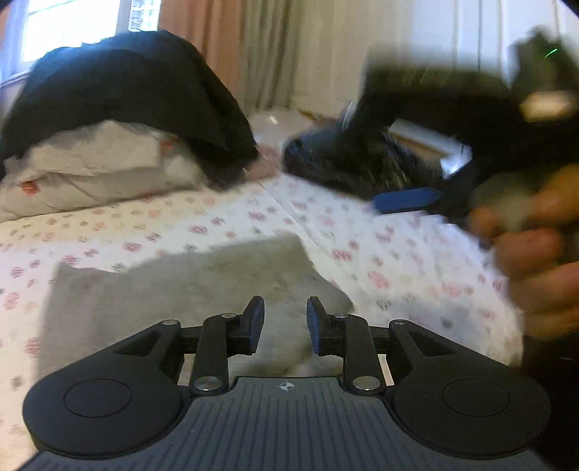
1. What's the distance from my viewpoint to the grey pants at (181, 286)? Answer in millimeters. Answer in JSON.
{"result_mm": 267}
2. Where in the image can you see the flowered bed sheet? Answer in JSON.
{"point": [380, 254]}
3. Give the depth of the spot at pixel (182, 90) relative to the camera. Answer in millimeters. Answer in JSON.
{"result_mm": 505}
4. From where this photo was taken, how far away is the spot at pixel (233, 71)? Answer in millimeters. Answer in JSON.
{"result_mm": 1121}
